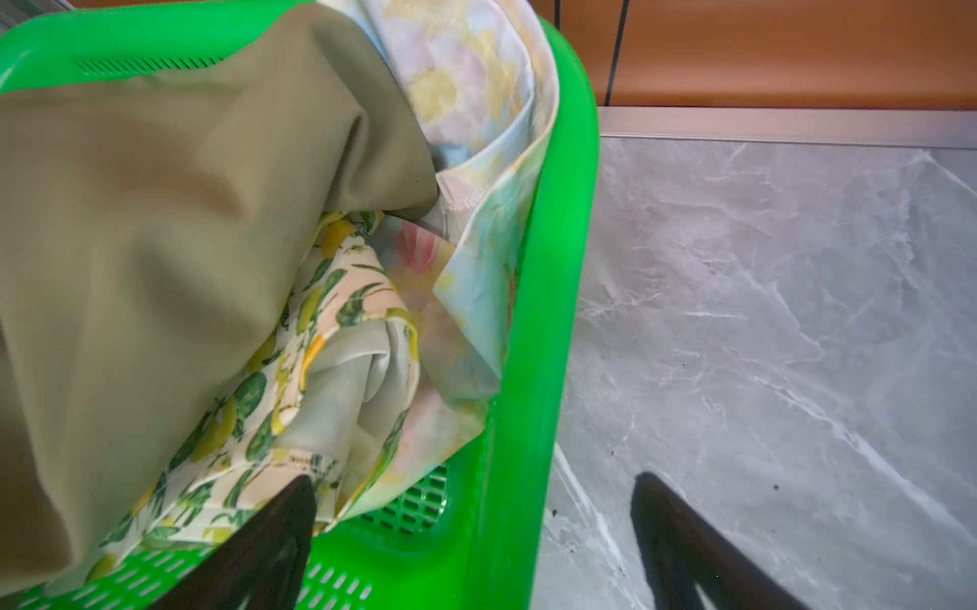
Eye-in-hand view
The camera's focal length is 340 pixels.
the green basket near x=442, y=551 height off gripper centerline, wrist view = Down 9 cm.
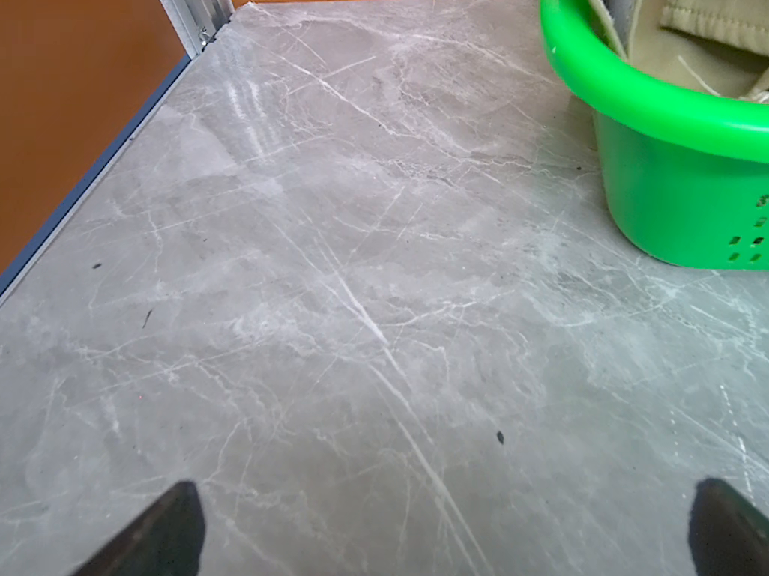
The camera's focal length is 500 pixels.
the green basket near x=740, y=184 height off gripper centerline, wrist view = Up 3 cm.
